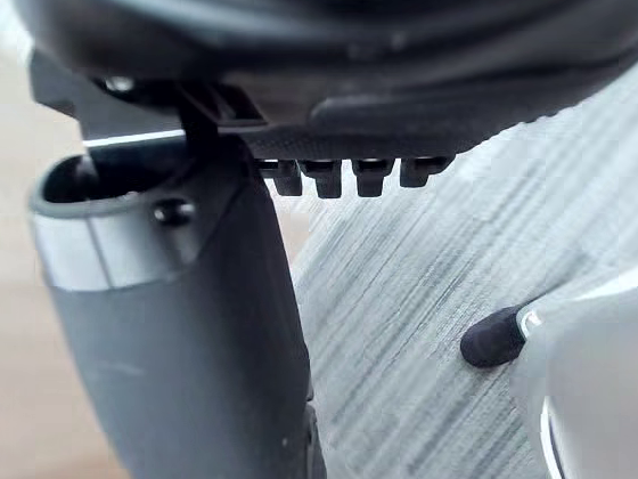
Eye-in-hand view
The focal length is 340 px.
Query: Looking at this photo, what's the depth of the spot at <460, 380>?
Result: approximately 21.0 in
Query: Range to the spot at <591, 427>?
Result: approximately 7.1 in
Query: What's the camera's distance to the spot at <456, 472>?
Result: approximately 20.2 in
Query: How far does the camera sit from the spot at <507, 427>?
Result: approximately 19.3 in
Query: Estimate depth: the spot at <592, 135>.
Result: approximately 19.8 in
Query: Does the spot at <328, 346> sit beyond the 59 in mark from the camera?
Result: no
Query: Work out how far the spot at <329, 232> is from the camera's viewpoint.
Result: approximately 27.4 in
